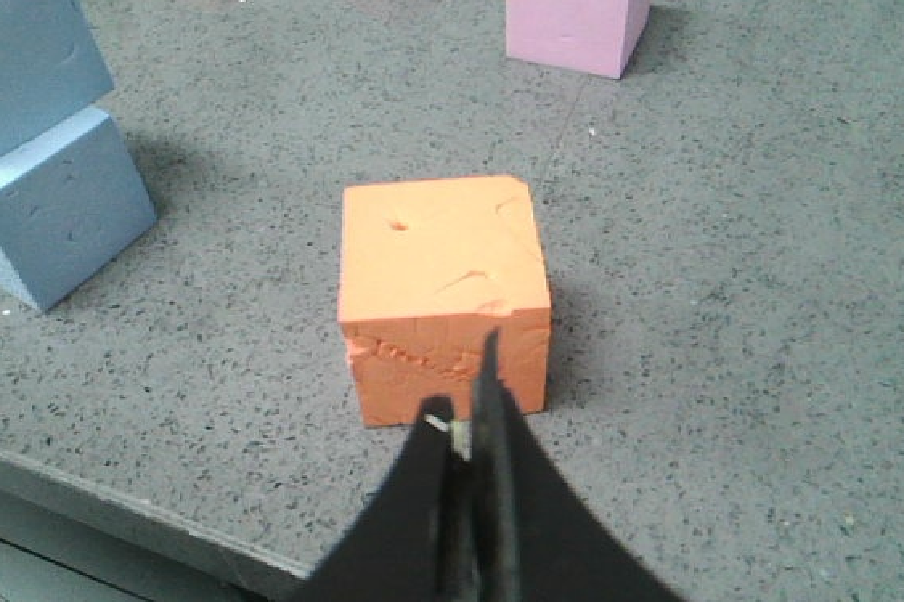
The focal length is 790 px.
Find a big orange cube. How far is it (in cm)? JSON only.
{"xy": [443, 264], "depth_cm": 24.4}
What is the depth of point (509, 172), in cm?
36.2
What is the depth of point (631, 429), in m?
0.269
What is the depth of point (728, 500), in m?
0.251
